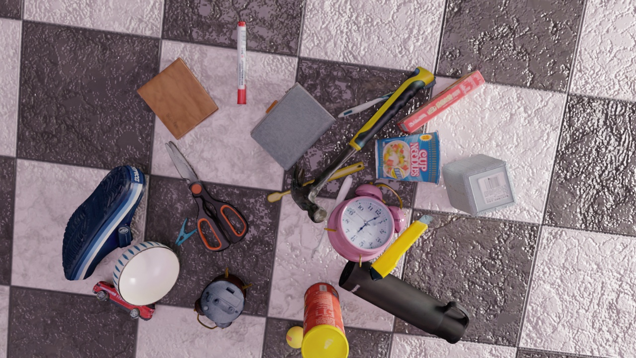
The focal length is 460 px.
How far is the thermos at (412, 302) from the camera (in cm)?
85.0
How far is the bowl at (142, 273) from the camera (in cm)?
83.5
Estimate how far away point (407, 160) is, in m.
0.763
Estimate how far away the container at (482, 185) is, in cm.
80.5
